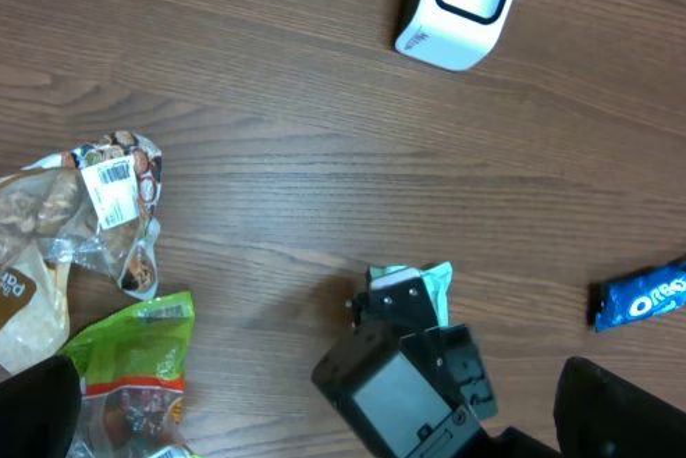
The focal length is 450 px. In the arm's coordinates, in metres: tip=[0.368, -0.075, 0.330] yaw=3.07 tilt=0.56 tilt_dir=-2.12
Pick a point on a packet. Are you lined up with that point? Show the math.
Packet: pixel (124, 352)
Going straight down, the gripper lands at: (207, 270)
Gap right in the picture ≈ -0.069 m
Gap up in the picture ≈ -0.065 m
Picture right, in the arm's axes = (cos(yaw), sin(yaw)) = (cos(3.07), sin(3.07)) = (-0.997, 0.072)
Picture up, in the arm's axes = (-sin(yaw), cos(yaw)) = (-0.072, -0.997)
Move = gap right · picture right + gap up · picture up = -0.069 · (-0.997, 0.072) + (-0.065) · (-0.072, -0.997) = (0.073, 0.060) m
New position = tip + move = (0.368, -0.075) + (0.073, 0.060) = (0.441, -0.015) m
Length of the move = √(0.073² + 0.060²) = 0.094 m
Lined up (within 0.02 m)? 0.094 ≥ 0.02, so no
